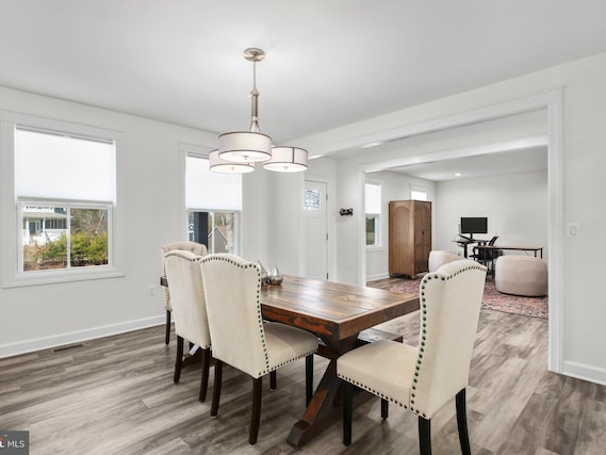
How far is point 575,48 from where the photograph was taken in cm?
259

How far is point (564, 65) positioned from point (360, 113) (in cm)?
188

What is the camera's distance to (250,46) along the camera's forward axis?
2473mm

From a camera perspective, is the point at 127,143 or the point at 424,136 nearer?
the point at 127,143

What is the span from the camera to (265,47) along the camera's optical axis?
2.49 m

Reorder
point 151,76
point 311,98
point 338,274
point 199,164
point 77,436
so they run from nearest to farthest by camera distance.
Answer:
point 77,436 → point 151,76 → point 311,98 → point 199,164 → point 338,274

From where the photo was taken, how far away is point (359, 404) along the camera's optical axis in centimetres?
236

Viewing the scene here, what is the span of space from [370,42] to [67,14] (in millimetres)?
1984

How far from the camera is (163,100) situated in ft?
11.6

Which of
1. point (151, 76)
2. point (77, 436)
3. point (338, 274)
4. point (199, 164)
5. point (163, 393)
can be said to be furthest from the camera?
point (338, 274)

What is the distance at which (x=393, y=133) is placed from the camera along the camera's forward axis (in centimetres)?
396

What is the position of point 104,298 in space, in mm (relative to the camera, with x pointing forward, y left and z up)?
(3795, 2254, -811)

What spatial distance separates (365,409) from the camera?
7.57 ft

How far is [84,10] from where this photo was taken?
2.04m

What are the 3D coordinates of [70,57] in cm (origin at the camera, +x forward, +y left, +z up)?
(260, 181, 133)

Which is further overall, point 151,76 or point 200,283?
point 151,76

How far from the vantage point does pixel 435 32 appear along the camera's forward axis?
233cm

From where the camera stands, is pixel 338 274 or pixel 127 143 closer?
pixel 127 143

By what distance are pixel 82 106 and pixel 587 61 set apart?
15.5ft

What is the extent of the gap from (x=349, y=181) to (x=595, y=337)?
439 cm

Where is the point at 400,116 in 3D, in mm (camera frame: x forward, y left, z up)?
(3892, -1117, 1267)

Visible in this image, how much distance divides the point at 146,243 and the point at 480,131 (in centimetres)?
461

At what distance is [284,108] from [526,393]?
342 centimetres
